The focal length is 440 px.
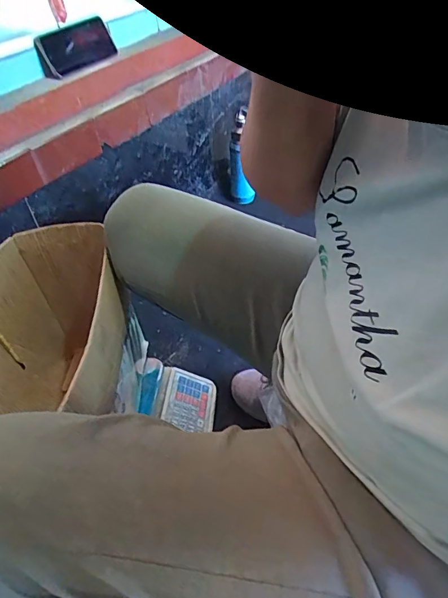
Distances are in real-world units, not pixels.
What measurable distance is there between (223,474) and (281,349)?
13.7 cm

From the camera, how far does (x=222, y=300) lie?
0.506 meters

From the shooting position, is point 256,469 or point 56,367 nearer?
point 256,469

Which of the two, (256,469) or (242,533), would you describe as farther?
(256,469)

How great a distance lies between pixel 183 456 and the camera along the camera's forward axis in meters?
0.306

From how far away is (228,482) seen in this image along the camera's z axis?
29.7cm

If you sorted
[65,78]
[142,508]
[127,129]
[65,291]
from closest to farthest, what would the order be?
[142,508] → [65,291] → [65,78] → [127,129]

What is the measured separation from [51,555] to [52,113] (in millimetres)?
741

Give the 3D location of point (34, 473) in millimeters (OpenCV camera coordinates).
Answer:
(-116, 107, 269)

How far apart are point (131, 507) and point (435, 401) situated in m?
0.186

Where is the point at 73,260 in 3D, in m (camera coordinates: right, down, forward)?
(-0.232, -0.059, 0.672)

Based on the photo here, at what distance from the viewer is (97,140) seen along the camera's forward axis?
0.839 meters

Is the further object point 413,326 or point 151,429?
point 151,429

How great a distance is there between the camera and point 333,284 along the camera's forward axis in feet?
0.941

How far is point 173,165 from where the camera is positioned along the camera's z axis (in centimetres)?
110.5

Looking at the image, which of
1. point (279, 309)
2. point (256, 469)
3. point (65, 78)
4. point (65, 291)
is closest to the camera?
point (256, 469)

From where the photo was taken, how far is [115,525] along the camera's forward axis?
0.259 metres

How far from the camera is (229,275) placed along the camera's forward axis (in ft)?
1.661

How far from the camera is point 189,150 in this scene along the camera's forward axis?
1.138 metres

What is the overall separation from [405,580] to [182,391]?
533mm

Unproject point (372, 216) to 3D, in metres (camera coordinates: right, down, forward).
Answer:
(0.084, -0.047, 0.249)

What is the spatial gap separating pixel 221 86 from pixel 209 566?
1.112m

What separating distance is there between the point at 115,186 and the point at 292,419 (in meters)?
0.778
